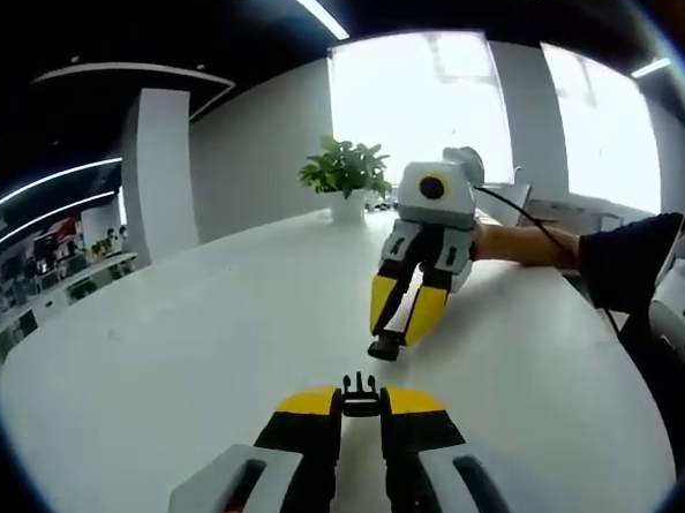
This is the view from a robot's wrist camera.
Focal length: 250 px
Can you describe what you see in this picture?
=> A person's hand holds a white gripper with yellow and black fingers over a white table, with another gripper's fingers in the foreground holding a small black part, and a plant and bright windows behind.
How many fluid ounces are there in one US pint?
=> There are 16 US fluid ounces in one US pint.
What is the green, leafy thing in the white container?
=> A potted plant
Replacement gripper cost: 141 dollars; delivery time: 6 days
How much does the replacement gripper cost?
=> 141 dollars
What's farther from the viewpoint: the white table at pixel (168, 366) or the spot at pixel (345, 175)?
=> spot at pixel (345, 175)
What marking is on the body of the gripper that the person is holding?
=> A yellow circle with a black centre
